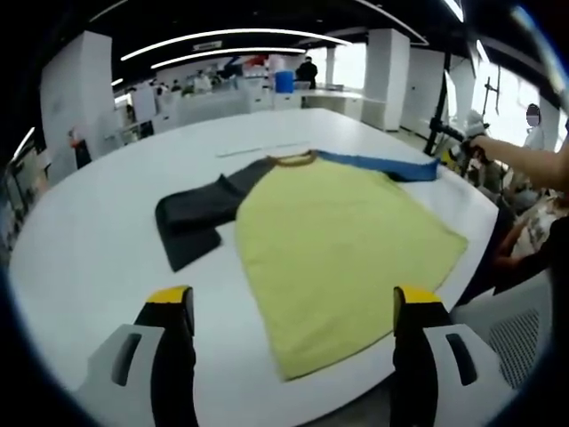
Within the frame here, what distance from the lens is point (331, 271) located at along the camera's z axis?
0.724 ft

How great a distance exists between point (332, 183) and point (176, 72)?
6.83 meters

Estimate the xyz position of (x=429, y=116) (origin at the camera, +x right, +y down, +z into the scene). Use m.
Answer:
(3.280, -2.227, 3.208)

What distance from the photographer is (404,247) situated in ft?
0.81

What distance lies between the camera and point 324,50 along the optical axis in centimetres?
446.1

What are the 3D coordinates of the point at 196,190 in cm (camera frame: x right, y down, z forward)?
(-19.3, -3.7, 34.3)

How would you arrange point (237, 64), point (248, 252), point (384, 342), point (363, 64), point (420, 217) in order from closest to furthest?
point (384, 342)
point (248, 252)
point (420, 217)
point (363, 64)
point (237, 64)

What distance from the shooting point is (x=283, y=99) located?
7.142 ft

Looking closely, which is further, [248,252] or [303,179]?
[303,179]

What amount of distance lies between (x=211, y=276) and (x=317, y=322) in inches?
5.50

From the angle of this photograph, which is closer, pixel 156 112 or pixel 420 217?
pixel 420 217

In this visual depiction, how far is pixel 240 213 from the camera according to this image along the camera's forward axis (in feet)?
0.98

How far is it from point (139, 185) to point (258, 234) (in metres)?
0.40

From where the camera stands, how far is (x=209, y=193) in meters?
0.34

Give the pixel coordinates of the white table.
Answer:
(80, 240)

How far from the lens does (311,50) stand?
4.80 meters

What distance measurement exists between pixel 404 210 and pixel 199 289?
0.36m

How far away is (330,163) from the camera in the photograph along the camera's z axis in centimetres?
44.9
